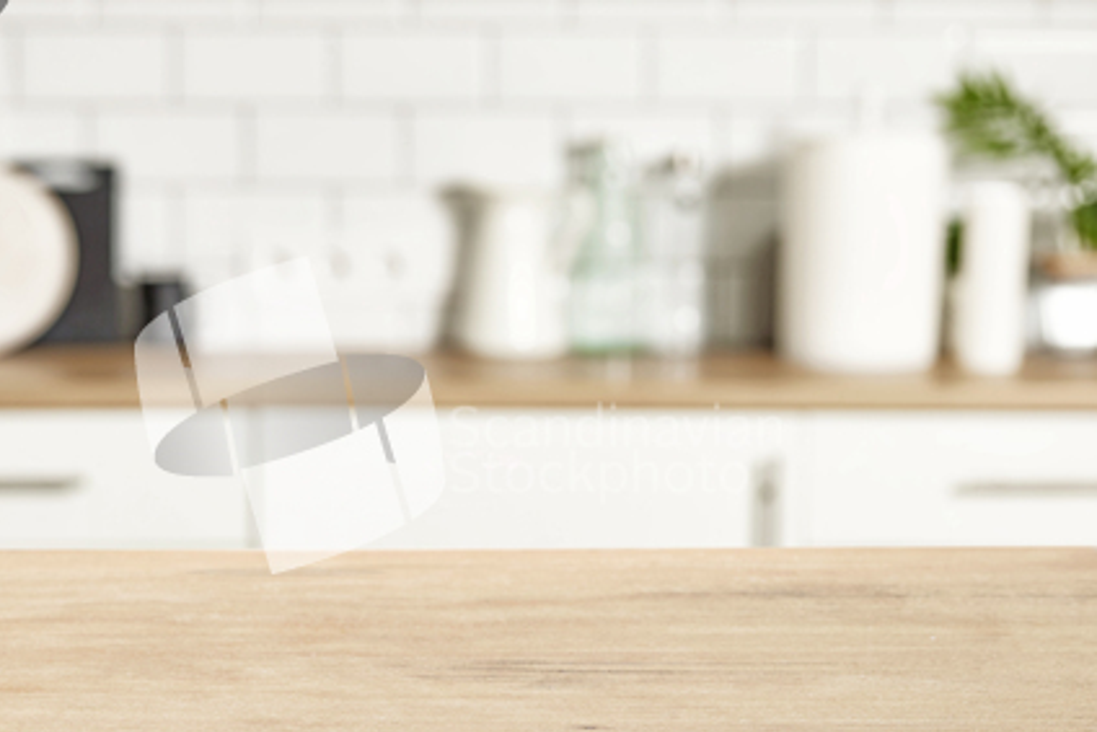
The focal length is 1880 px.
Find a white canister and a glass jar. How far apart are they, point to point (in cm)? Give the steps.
White canister: at (862, 254), depth ≈ 185.9 cm
Glass jar: at (604, 252), depth ≈ 198.8 cm
Difference across the image ≈ 24.6 cm
Depth difference = 198.8 - 185.9 = 12.9 cm
Straight-line distance = √(difference across the image² + depth difference²) = √(24.6² + 12.9²) = 27.8 cm
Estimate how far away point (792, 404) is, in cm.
172.2
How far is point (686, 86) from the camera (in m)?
2.091
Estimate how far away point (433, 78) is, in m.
2.083
